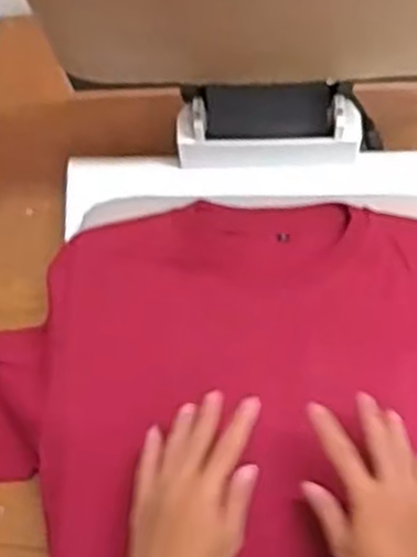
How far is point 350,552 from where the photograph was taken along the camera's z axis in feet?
1.958

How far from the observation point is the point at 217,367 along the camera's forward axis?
763 mm

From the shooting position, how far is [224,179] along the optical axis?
91.2cm

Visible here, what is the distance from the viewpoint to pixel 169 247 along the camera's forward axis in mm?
794

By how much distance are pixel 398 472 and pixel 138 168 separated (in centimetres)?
45.7

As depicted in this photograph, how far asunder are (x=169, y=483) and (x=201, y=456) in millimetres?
35

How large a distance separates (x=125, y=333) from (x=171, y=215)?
0.418 ft

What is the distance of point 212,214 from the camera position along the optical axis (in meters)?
0.809

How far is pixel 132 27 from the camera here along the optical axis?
2.544 ft

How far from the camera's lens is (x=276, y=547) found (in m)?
0.729

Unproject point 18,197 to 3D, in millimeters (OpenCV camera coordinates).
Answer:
(-216, -88, 983)

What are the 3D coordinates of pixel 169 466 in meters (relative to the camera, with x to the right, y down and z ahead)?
(-0.032, 0.151, 0.645)

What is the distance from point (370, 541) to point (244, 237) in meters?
0.328

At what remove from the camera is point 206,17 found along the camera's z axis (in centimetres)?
74.8

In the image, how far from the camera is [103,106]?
1027 millimetres

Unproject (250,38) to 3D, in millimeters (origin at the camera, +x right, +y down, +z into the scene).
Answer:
(39, -206, 755)

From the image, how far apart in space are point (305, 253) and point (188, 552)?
0.329 m

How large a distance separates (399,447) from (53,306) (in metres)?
0.378
